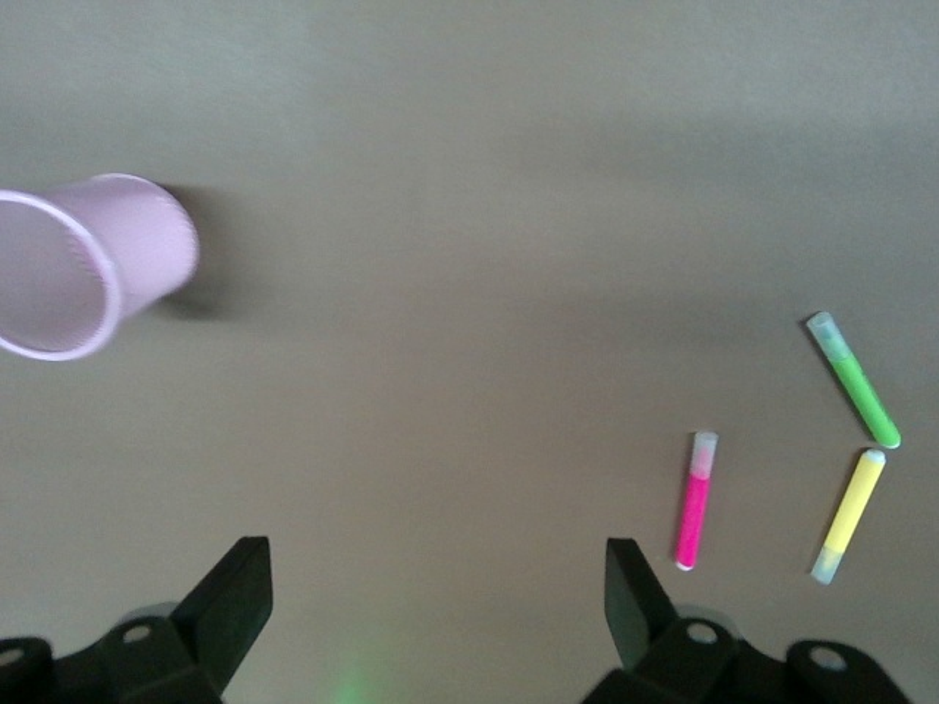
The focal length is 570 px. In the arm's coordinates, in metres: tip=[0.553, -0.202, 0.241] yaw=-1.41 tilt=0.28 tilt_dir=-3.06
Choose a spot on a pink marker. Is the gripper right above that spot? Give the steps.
Pink marker: pixel (706, 440)
Where the gripper would land: (466, 319)
Offset right in the image ≈ 0.181 m
Offset up in the image ≈ -0.101 m
Image right, in the arm's axes = (cos(yaw), sin(yaw)) = (cos(-1.41), sin(-1.41)) = (0.160, -0.987)
Image up, in the arm's axes = (-sin(yaw), cos(yaw)) = (0.987, 0.160)
Move = offset right × image right + offset up × image up = 0.181 × (0.160, -0.987) + (-0.101) × (0.987, 0.160) = (-0.071, -0.195) m
Target = tip + move = (0.553, -0.202) + (-0.071, -0.195) = (0.482, -0.397) m
Length of the move = √((-0.071)² + (-0.195)²) = 0.208 m
Lined up (within 0.02 m)? 0.208 ≥ 0.02, so no
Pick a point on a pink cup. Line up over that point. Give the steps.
Pink cup: pixel (96, 248)
Where the gripper would land: (466, 319)
Offset right in the image ≈ -0.180 m
Offset up in the image ≈ 0.071 m
Image right, in the arm's axes = (cos(yaw), sin(yaw)) = (cos(-1.41), sin(-1.41)) = (0.160, -0.987)
Image up, in the arm's axes = (-sin(yaw), cos(yaw)) = (0.987, 0.160)
Move = offset right × image right + offset up × image up = -0.180 × (0.160, -0.987) + 0.071 × (0.987, 0.160) = (0.041, 0.189) m
Target = tip + move = (0.553, -0.202) + (0.041, 0.189) = (0.594, -0.013) m
Length of the move = √(0.041² + 0.189²) = 0.193 m
Already lined up (within 0.02 m)? 0.193 ≥ 0.02, so no
